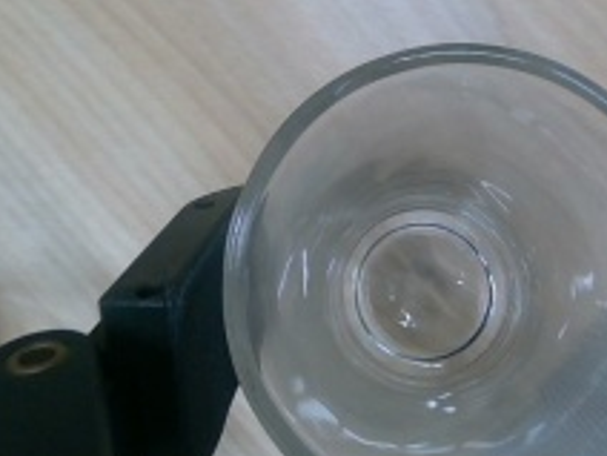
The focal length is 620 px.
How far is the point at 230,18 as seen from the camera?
8.87 inches

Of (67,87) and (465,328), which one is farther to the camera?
(67,87)

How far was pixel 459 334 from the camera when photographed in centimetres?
18.5

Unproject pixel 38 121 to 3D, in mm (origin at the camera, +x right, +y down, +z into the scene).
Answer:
(-89, -37, 224)

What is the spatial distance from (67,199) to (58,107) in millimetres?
32

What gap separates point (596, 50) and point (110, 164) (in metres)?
0.179

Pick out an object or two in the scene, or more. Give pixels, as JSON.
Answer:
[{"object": "empty clear drinking glass", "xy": [468, 288]}]

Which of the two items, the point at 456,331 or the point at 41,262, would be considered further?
the point at 41,262

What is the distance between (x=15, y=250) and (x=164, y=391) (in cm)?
16.5

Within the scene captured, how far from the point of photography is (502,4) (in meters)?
0.220

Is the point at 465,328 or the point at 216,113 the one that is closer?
the point at 465,328

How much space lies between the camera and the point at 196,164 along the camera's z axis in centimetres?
21.9

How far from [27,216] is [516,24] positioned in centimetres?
18.4

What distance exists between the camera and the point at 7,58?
22.8 cm

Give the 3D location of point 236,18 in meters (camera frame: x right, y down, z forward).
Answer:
(-0.023, -0.075, 0.225)

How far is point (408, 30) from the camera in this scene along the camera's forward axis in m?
0.221

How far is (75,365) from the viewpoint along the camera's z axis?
7.0cm

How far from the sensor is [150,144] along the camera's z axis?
0.726 feet
